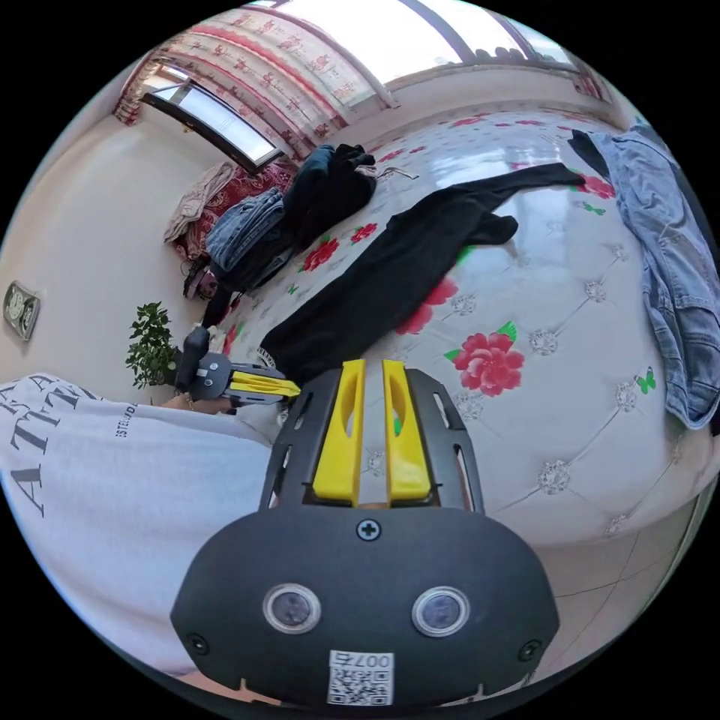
Looking through the camera, the spot at pixel (208, 219) is about 102.1 cm away.
Looking through the camera, the spot at pixel (373, 420) is about 30.4 cm away.
Looking through the camera, the spot at pixel (220, 272) is about 71.7 cm away.
Looking through the camera, the spot at pixel (300, 265) is about 72.2 cm away.
Looking through the camera, the spot at pixel (465, 299) is about 29.3 cm away.
Looking through the camera, the spot at pixel (302, 450) is about 7.2 cm away.
